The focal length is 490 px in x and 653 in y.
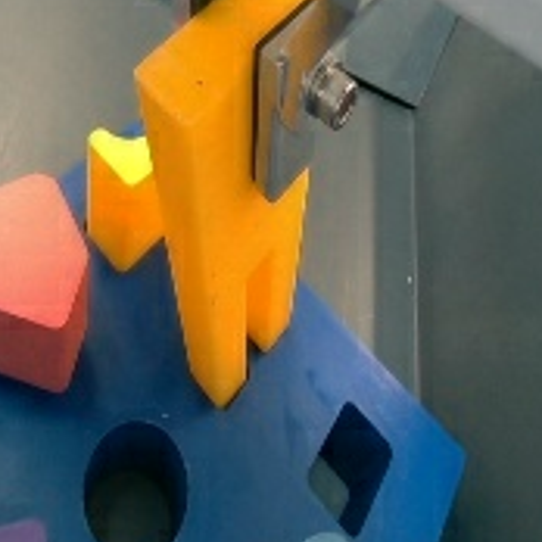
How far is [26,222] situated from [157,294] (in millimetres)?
71

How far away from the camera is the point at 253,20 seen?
131 mm

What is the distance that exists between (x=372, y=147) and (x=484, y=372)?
18.6 cm

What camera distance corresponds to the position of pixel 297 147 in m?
0.144

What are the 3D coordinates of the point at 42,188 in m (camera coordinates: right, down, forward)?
(-0.093, -0.025, 0.188)

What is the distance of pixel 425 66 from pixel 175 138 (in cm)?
40.4

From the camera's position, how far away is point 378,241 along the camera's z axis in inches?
15.25

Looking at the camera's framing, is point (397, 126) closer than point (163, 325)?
No

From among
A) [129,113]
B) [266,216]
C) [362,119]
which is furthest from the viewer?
[362,119]

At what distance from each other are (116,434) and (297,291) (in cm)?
11.4

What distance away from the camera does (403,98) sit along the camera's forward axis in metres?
0.472

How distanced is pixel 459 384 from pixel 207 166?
0.237 metres

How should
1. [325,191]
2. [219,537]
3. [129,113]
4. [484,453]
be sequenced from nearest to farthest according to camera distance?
[219,537] < [484,453] < [129,113] < [325,191]

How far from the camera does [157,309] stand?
23.2 centimetres

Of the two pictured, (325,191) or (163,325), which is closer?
(163,325)

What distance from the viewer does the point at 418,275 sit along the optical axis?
0.384 m

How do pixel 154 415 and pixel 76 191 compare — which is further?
pixel 76 191

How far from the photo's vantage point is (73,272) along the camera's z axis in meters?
0.178

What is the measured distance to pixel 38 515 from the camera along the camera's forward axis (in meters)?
0.181

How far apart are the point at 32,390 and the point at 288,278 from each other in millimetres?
116

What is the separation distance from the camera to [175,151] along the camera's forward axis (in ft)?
0.426

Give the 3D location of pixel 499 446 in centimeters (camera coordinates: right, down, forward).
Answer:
(12.2, 7.0, 27.6)

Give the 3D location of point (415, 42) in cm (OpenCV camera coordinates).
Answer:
(13.8, -16.5, 46.9)
